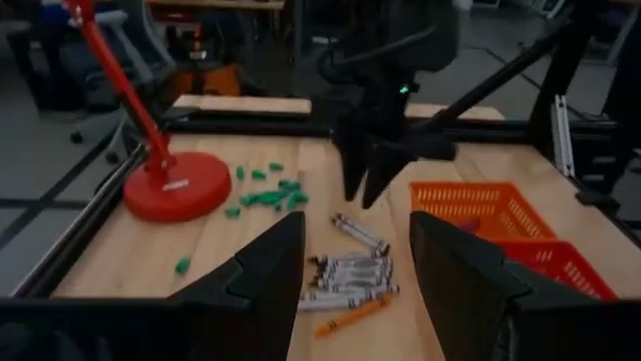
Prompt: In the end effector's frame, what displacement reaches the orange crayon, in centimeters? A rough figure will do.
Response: 3 centimeters to the right, then 21 centimeters down, then 20 centimeters forward

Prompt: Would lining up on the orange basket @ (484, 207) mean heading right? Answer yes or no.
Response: yes

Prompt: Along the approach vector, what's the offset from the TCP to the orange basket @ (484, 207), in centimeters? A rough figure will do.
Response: 35 centimeters

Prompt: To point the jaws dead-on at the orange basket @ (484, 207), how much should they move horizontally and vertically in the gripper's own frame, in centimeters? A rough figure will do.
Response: 20 centimeters to the right, then 17 centimeters down

